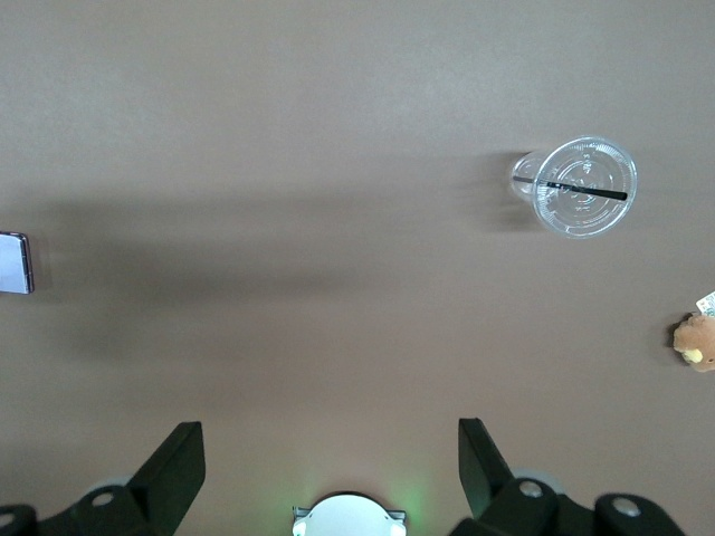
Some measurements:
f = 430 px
Question: Please compare the spot at pixel [30, 450] and the spot at pixel [588, 286] and say which is nearer to the camera. Answer in JSON.
Answer: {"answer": "spot at pixel [588, 286]"}

Question: So how much further back is the spot at pixel [108, 318] than the spot at pixel [48, 22], then (mm)? Answer in JSON.
Answer: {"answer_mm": 113}

Question: What's the z-distance of the spot at pixel [316, 221] from the camera (mm)? Answer in JSON.
Answer: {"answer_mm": 575}

Question: Give the depth of the spot at pixel [454, 418] relative to the camera. (Unit: mm) Answer in JSON.
Answer: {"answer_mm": 652}

Question: From the camera's point of view, is the spot at pixel [399, 137] more than 220 millimetres away? Answer in JSON.
Answer: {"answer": true}

Question: Tell me how far it is between the spot at pixel [399, 137] and the spot at pixel [588, 286]. (Unit: mm) Answer in JSON.
Answer: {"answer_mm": 324}

